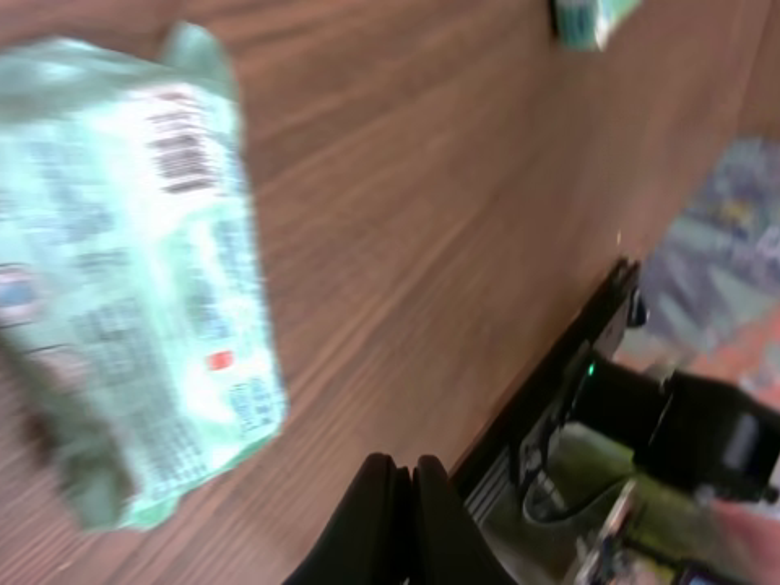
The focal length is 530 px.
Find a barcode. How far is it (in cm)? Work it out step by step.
Position in the image: (184, 147)
Endpoints: (174, 87), (188, 193)
Apparent size = √((188 − 174)² + (193 − 87)²) = 107 px
True size ≈ 2.5 cm
Distance = focal length × true size / apparent size = 530 × 2.5 / 107 = 12.4 cm
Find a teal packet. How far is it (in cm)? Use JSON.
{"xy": [60, 184], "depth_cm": 10.9}
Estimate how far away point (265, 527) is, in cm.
24.1
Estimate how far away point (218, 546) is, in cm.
22.2
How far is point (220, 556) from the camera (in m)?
0.224
